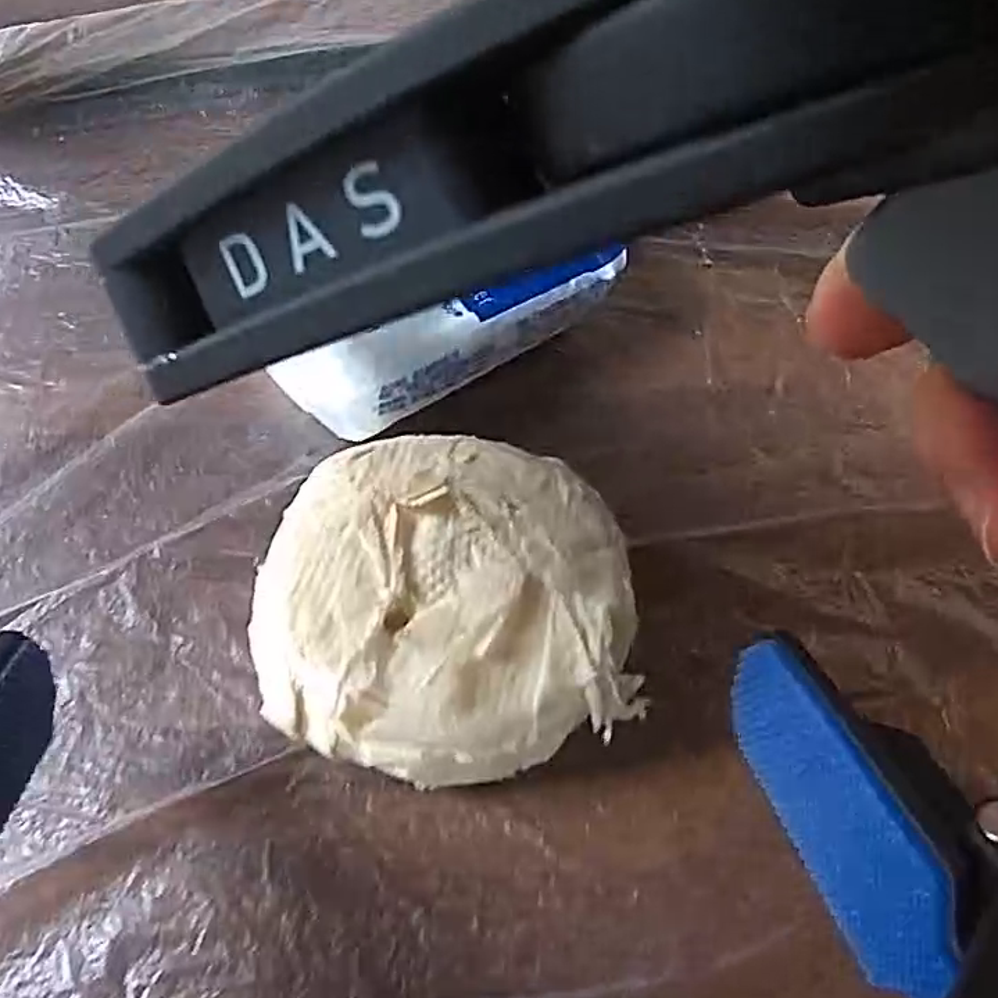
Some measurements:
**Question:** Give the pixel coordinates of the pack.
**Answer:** [468, 346]

